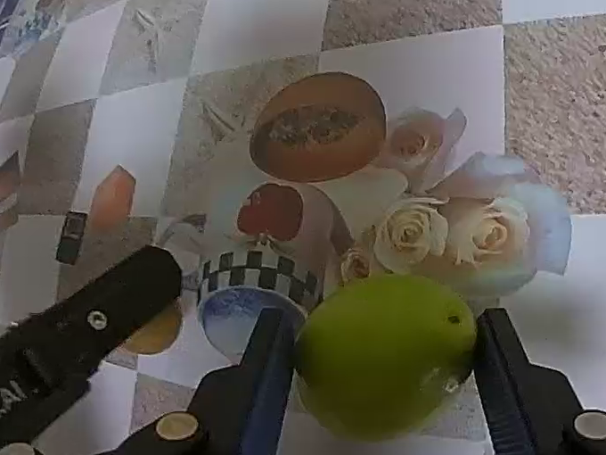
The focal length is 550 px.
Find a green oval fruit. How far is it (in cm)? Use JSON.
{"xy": [388, 349], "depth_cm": 10.5}
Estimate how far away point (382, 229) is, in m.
0.162
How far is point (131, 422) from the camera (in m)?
0.180
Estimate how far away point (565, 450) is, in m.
0.073
